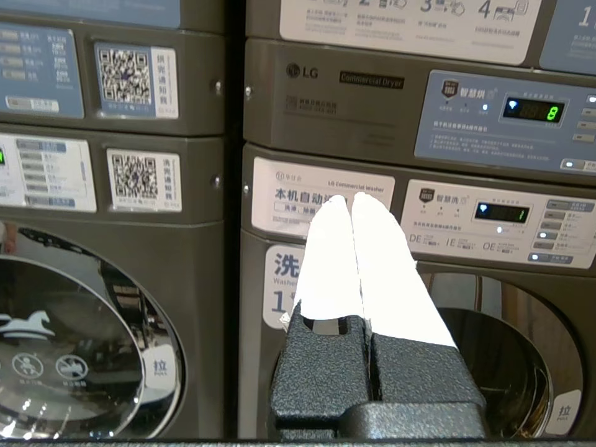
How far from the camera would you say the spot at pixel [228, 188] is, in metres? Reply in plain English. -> Measured from the camera, the spot at pixel [228, 188] is 0.622 metres away.
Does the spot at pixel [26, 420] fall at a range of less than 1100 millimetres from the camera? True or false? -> True
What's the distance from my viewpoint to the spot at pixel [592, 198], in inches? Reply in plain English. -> The spot at pixel [592, 198] sits 20.3 inches from the camera.
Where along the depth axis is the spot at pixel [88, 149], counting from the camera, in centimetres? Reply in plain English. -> From the viewpoint of this photo, the spot at pixel [88, 149] is 55.9 centimetres away.
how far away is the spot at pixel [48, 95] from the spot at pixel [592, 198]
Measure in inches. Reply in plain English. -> Measured in 3D, the distance from the spot at pixel [592, 198] to the spot at pixel [48, 95] is 28.3 inches.
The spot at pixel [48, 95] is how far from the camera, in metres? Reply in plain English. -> From where the picture was taken, the spot at pixel [48, 95] is about 0.527 metres away.
